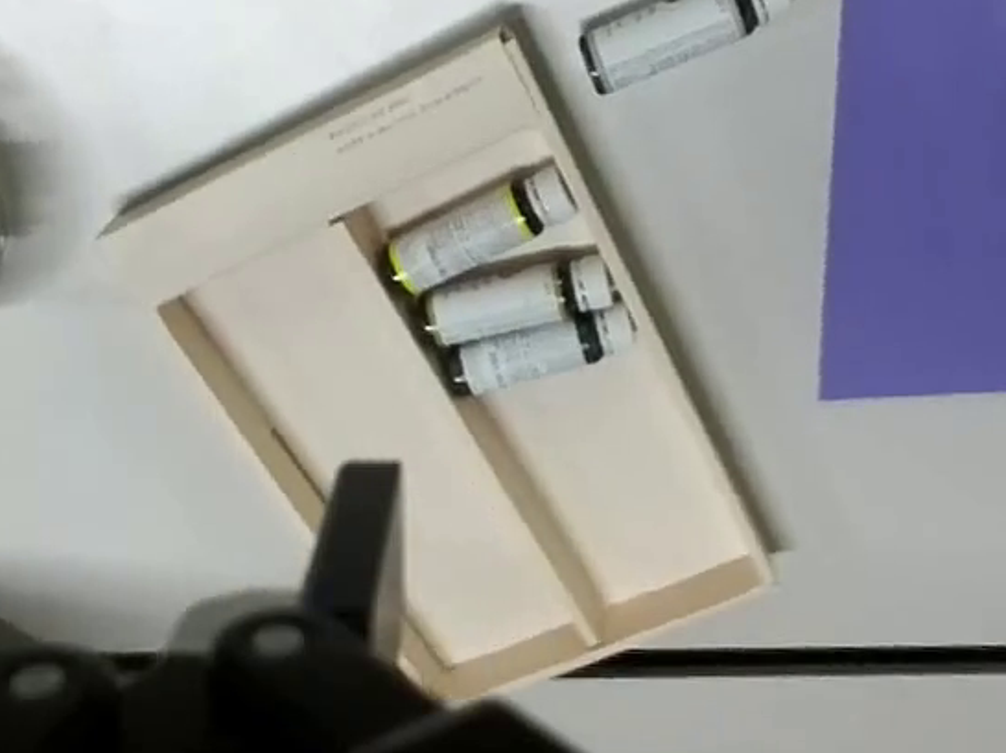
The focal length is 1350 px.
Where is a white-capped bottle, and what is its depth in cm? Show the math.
Position in the image: (498, 220)
Opposite edges: (389, 275), (567, 187)
Size in the image = √((567 - 389)² + (275 - 187)²) = 199 px
Physical size ≈ 8.0 cm
Distance = focal length × physical size / size in the image = 1350 × 8.0 / 199 = 54.3 cm
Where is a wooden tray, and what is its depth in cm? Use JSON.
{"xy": [579, 532], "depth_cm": 63.5}
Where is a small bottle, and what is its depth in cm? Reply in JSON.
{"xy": [636, 45], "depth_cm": 49.7}
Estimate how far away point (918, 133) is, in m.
0.536
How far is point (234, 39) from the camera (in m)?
0.518
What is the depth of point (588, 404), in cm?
59.8
